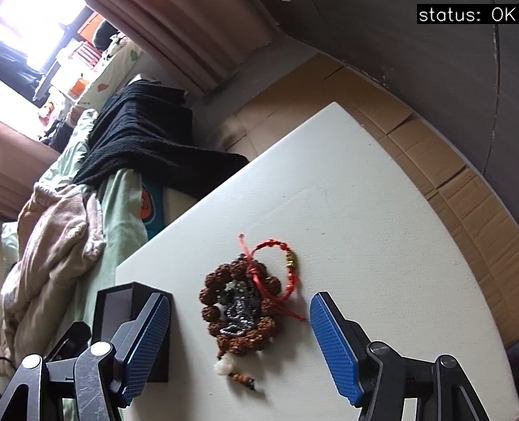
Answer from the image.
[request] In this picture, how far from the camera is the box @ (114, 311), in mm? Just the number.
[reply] 294
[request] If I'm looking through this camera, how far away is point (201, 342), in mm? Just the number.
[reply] 239
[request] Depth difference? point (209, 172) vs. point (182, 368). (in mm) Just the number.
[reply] 640
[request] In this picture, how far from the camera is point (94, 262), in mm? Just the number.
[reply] 466
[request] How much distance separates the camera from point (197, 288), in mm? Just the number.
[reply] 276
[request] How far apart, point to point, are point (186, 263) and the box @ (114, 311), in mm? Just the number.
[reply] 130
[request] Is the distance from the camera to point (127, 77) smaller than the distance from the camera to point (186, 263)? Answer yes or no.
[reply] No
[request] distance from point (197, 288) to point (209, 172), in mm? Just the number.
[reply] 645
